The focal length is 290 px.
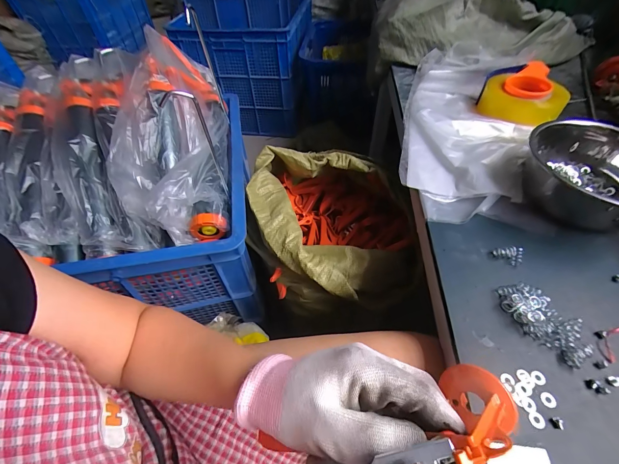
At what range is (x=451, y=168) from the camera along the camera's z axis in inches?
18.39

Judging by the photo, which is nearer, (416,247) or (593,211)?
(593,211)

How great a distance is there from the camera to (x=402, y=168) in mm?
481

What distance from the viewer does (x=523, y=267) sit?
0.366m

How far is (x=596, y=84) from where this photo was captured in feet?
1.945

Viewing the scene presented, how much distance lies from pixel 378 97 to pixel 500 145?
0.469m

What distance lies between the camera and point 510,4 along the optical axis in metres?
0.658

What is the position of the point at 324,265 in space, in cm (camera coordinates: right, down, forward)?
(2.7, 5.8, 51.0)

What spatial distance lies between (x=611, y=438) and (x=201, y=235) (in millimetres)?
582

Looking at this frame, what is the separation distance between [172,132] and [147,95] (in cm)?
7.6

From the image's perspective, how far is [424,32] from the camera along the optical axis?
0.686m

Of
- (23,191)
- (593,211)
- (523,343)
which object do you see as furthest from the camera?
(23,191)

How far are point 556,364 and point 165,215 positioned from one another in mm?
560

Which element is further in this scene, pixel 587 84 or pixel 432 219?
pixel 587 84

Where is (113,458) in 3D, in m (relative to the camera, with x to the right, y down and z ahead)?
(-0.140, 0.162, 0.207)

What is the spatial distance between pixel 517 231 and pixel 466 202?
0.249 feet

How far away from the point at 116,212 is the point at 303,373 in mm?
524

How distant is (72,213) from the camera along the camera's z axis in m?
0.540

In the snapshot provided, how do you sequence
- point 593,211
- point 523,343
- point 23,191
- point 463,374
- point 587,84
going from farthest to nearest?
point 587,84
point 23,191
point 593,211
point 523,343
point 463,374

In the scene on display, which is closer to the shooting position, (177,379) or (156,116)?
(177,379)

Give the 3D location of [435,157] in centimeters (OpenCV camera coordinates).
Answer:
(21.3, -12.7, 49.0)

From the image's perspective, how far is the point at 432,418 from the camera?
0.158 m

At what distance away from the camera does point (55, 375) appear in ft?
0.659
